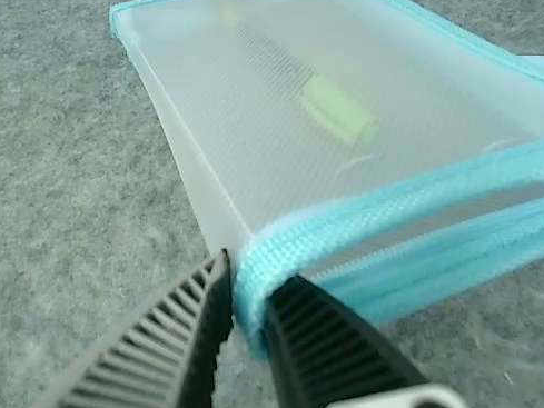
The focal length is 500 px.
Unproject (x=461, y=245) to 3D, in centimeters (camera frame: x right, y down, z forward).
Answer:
(5.5, 1.2, 14.6)

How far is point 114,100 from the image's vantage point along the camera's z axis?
255 mm

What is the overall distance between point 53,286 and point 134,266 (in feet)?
0.108

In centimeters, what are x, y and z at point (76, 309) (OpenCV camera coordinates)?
(-7.7, 4.1, 20.3)

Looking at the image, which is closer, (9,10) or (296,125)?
(296,125)

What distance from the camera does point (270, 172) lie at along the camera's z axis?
16.4cm

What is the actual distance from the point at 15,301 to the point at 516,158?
191 millimetres

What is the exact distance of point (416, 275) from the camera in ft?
0.475

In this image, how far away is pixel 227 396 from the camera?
0.592 ft

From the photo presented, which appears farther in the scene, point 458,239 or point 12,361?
point 12,361

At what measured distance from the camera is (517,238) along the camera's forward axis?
14.9cm

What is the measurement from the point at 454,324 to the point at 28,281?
169 millimetres

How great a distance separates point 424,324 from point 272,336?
0.315ft

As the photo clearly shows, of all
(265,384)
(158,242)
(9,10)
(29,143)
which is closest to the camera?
(265,384)

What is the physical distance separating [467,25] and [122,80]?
0.592 feet

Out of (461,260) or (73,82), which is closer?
(461,260)

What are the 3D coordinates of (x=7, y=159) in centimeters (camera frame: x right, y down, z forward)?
(-12.6, -2.1, 24.4)

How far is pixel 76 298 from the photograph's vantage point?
8.06 inches

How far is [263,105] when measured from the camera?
0.191 meters

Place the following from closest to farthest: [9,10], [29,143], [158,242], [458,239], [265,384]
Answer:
[458,239]
[265,384]
[158,242]
[29,143]
[9,10]

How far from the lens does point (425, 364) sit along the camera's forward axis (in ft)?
0.581

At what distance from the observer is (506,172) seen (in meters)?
0.129

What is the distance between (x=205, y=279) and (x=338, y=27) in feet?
0.510
